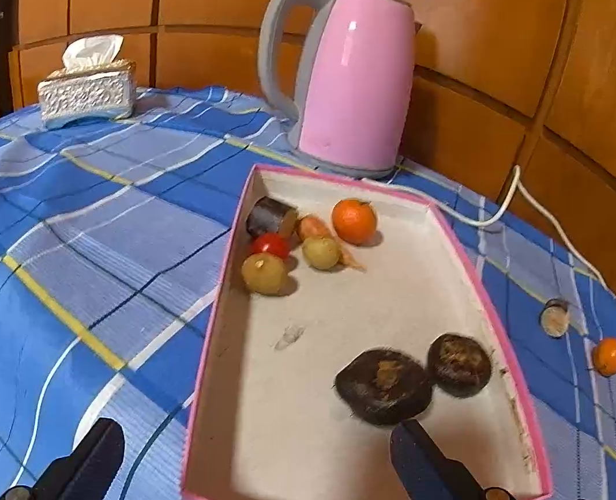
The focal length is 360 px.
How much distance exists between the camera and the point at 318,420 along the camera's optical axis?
6.54 inches

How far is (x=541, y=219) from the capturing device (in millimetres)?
504

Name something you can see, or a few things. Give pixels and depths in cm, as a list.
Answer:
- carrot [313,227]: 27.9 cm
- pink kettle [350,87]: 37.3 cm
- tissue box [85,90]: 47.1 cm
- pink-rimmed tray [413,279]: 28.7 cm
- desk [57,241]: 23.5 cm
- red tomato [269,246]: 24.2 cm

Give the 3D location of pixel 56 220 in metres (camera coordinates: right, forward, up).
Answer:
(-0.219, 0.257, 0.037)

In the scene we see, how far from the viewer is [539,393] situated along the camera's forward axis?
22.6 centimetres

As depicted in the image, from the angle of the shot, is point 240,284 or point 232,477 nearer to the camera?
point 232,477

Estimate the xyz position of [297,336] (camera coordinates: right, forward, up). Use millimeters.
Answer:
(-6, 210, -52)

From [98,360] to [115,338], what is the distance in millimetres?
18

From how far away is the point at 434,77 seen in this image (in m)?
0.50

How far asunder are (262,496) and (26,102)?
4.917ft

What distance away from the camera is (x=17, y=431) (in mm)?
148

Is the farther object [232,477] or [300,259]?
[300,259]

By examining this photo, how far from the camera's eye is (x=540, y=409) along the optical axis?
211mm

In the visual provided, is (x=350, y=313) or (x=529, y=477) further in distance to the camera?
(x=350, y=313)

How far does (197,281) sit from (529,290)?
34.7 centimetres

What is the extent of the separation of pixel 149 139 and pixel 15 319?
1.125 feet

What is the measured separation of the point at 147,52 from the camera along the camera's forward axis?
2.226ft

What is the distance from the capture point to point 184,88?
69.9 cm
